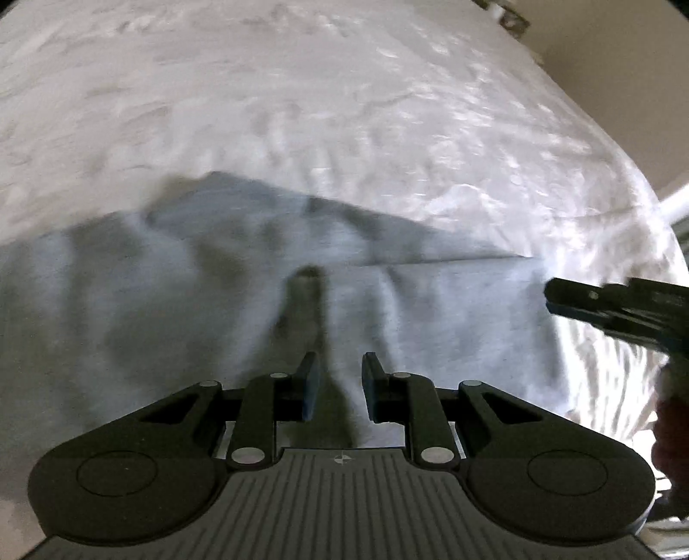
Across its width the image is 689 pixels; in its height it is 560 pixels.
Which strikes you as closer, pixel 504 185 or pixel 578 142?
pixel 504 185

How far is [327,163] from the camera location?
263 mm

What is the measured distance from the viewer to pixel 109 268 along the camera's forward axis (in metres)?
0.162

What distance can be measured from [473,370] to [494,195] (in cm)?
21.4

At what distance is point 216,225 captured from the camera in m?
0.198

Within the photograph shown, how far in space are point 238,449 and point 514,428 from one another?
0.065m

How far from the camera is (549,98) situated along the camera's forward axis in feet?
1.981

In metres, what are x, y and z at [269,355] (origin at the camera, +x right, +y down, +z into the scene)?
(-0.041, 0.036, 0.184)

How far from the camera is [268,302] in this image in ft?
0.634

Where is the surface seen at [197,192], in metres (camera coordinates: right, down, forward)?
(-0.099, -0.071, 0.202)

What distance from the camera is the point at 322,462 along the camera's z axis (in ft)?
0.199

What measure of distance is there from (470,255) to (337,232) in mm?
131

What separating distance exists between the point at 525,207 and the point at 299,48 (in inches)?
13.91

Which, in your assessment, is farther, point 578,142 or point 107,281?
point 578,142

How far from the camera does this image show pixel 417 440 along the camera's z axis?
0.218ft

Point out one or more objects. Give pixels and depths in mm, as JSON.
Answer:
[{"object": "white bed sheet", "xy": [301, 107], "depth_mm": 279}]

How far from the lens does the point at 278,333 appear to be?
0.626 ft
